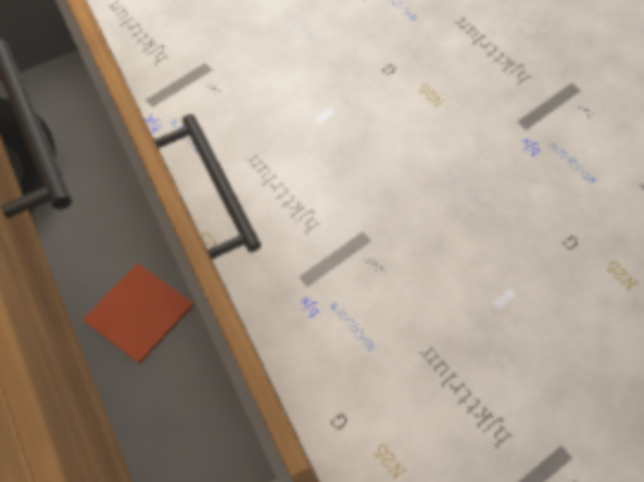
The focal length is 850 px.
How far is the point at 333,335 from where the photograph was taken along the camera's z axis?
0.629 meters

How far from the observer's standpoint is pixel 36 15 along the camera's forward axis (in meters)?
0.745

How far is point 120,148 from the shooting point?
72.8cm

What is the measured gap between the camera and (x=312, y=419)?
0.599 m

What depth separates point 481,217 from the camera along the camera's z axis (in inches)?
26.11

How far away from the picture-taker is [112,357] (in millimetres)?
633

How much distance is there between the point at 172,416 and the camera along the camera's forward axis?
60.4 cm

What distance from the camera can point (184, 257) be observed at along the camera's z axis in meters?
0.560

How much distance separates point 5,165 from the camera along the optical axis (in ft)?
1.831
